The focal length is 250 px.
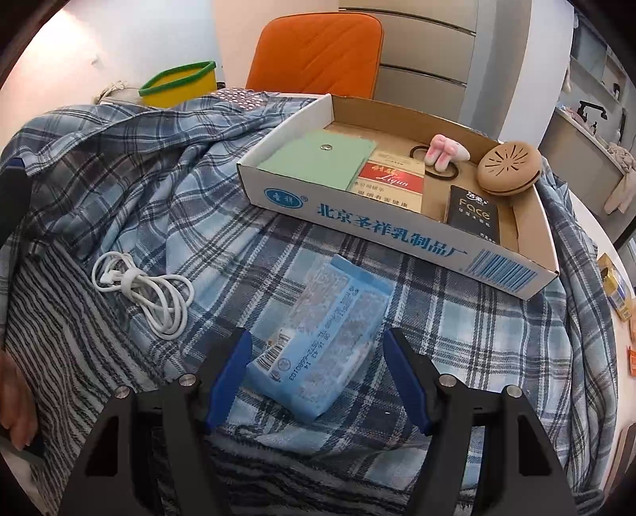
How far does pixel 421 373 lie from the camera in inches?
3.07

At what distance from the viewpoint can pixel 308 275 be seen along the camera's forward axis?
6.12 inches

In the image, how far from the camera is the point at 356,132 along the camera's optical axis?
25.6 cm

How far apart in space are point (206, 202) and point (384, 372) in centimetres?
19.6

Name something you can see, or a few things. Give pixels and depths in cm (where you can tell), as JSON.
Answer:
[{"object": "cardboard box", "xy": [387, 228], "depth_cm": 14.8}, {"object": "plaid cloth", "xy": [167, 186], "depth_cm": 18.5}, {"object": "coiled white cable", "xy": [147, 289]}, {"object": "striped cloth", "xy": [59, 317]}, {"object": "blue tissue pack", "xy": [326, 341], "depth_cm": 10.3}]

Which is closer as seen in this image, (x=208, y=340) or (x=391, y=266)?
(x=208, y=340)

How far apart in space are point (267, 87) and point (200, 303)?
572 millimetres

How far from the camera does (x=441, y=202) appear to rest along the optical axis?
7.52 inches

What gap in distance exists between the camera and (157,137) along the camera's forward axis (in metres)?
0.201

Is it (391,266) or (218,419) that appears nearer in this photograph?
(218,419)

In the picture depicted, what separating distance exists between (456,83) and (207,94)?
2.962 feet

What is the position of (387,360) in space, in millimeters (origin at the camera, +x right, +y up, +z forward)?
(33, -44, 106)

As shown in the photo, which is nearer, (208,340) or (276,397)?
(276,397)

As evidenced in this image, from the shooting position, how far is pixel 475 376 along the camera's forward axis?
0.114m

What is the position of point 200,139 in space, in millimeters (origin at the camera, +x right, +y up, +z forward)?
(-133, 145, 226)

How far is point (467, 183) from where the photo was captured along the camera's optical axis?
8.16 inches

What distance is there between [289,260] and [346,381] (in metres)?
0.089

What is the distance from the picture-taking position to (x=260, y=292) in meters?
0.148
